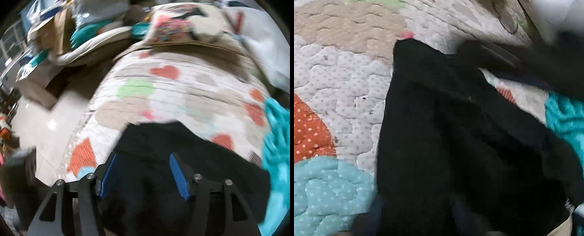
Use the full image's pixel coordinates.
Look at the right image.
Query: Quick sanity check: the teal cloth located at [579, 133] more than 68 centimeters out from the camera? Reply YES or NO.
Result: NO
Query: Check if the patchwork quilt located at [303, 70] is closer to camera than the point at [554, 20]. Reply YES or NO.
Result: YES
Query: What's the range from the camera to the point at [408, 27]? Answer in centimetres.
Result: 22.7 centimeters
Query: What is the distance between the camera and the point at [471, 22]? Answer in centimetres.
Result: 36.1 centimeters
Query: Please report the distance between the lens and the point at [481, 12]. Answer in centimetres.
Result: 42.7 centimeters
